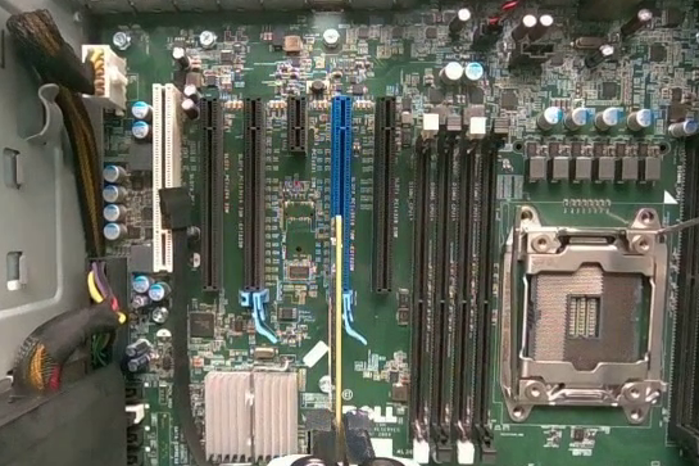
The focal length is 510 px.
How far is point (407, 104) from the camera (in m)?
0.24
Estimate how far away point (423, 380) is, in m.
0.24
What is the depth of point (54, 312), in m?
0.22
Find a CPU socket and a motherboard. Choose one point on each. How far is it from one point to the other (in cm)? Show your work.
CPU socket: at (582, 289), depth ~ 23.8 cm
Motherboard: at (437, 256), depth ~ 24.0 cm
Gap across the image ~ 7.1 cm
Depth gap = 24.0 - 23.8 = 0.2 cm
Straight-line distance = sqrt(gap across the image**2 + depth gap**2) = sqrt(7.1**2 + 0.2**2) = 7.1 cm
